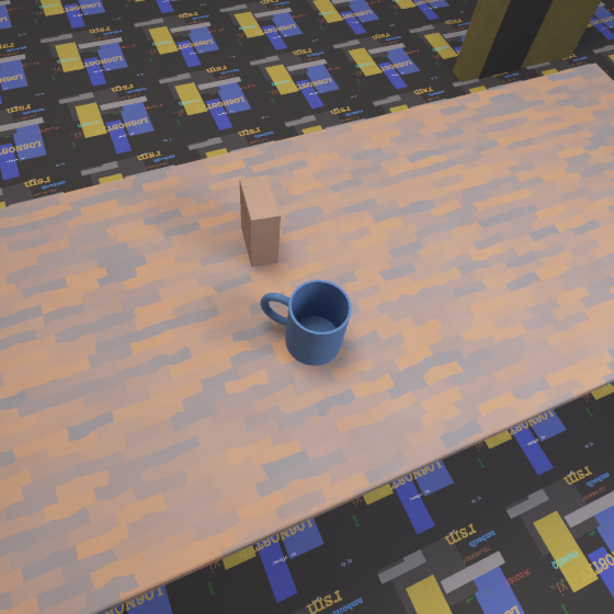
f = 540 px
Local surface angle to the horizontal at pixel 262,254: 90°
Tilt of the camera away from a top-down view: 30°
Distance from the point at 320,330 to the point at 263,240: 13 centimeters
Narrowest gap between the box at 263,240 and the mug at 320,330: 8 centimeters
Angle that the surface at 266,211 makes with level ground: 1°
